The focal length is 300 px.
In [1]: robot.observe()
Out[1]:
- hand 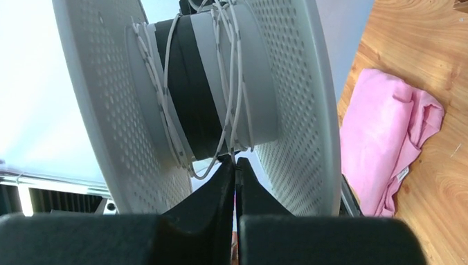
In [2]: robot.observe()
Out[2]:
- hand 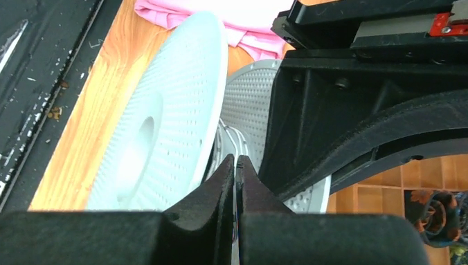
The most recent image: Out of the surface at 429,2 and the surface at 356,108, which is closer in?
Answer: The surface at 429,2.
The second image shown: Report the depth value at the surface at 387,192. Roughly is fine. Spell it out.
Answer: Forty-eight centimetres.
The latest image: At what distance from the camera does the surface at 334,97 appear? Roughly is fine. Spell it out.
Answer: Fourteen centimetres.
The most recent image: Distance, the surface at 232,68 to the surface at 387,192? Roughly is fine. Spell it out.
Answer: Thirty-three centimetres.
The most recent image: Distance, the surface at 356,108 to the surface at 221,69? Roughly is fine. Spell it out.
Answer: Six centimetres.
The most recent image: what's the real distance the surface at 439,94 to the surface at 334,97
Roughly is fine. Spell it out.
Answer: Five centimetres.
